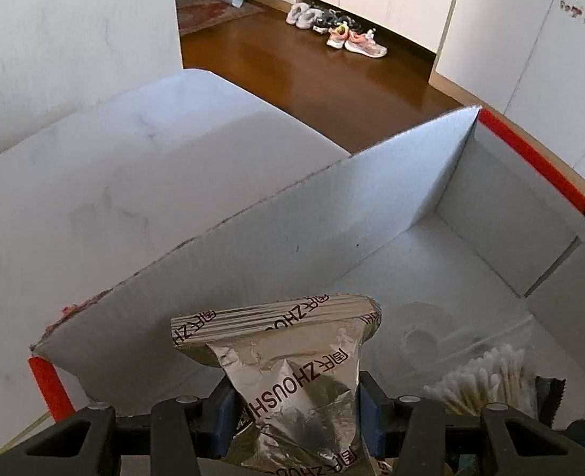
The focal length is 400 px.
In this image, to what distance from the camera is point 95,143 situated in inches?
13.91

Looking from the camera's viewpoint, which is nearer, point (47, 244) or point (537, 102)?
point (47, 244)

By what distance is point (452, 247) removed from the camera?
0.288 metres

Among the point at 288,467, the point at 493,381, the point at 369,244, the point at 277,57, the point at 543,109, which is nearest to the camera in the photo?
the point at 288,467

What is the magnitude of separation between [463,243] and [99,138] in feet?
1.134

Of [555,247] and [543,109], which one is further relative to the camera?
[543,109]

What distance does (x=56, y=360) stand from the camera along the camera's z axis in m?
0.128

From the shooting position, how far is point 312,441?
116mm

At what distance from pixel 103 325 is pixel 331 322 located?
0.282 ft

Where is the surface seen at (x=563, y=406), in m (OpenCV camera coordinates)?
(0.190, 0.111, 0.214)

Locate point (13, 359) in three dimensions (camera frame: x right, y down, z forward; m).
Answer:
(-0.198, 0.078, 0.222)

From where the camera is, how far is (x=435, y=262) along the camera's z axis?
0.279 m

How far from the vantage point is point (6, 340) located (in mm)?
229

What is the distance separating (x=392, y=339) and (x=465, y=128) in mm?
144

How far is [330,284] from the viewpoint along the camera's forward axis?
10.40 inches

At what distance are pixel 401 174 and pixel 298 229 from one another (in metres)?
0.076

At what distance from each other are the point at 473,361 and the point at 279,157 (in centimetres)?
23.2

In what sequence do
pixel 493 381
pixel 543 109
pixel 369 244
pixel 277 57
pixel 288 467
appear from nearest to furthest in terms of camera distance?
pixel 288 467, pixel 493 381, pixel 369 244, pixel 543 109, pixel 277 57

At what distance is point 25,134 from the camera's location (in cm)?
88.9

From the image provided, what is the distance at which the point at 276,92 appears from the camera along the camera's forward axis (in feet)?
5.599

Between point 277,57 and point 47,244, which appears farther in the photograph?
point 277,57

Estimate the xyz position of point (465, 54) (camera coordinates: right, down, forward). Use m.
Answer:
(0.779, -0.866, 1.582)

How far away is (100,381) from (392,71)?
204.6 centimetres
